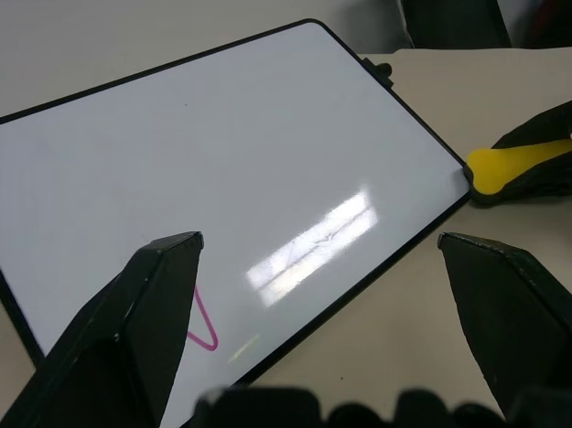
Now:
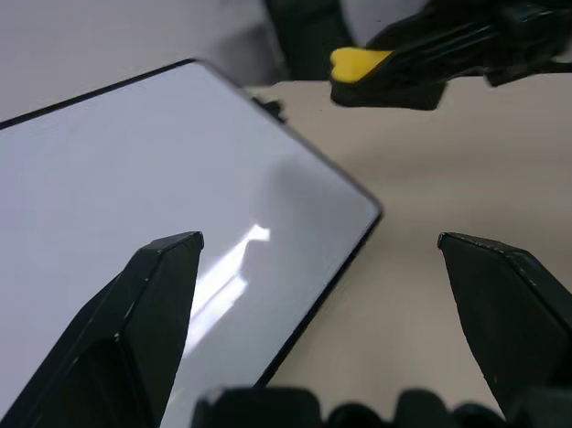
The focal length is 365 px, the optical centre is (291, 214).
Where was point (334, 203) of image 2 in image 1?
[428, 172]
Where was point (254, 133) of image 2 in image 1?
[359, 95]
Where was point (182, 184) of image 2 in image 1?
[284, 135]
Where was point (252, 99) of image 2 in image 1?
[362, 61]
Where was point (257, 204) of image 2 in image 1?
[350, 162]
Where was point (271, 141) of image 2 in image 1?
[374, 104]
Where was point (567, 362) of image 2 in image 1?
on the gripper
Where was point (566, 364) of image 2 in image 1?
on the gripper
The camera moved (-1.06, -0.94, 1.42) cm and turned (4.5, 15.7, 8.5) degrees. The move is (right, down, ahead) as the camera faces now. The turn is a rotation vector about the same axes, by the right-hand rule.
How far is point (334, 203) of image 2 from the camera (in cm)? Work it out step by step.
In image 1: (428, 172)
Lens distortion: small
Corrected for the turn = (428, 172) rotated by (-4.5, -15.7, -8.5) degrees = (317, 191)
Parallax in x = 317 − 334 = -17 px
Pixels from centre = 317 − 291 = 26 px
Depth = (focal length × move right − pixels from centre × move ahead) / parallax = (365 × (-1.06) − 26 × 1.42) / (-17) = (-386.9 − 36.92) / (-17) = -423.82 / (-17) = 24.9 cm
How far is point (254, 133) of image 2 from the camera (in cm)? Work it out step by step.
In image 1: (359, 95)
Lens distortion: small
Corrected for the turn = (359, 95) rotated by (-4.5, -15.7, -8.5) degrees = (242, 126)
Parallax in x = 242 − 254 = -12 px
Pixels from centre = 242 − 291 = -49 px
Depth = (focal length × move right − pixels from centre × move ahead) / parallax = (365 × (-1.06) − (-49) × 1.42) / (-12) = (-386.9 − (-69.58)) / (-12) = -317.32 / (-12) = 26.4 cm
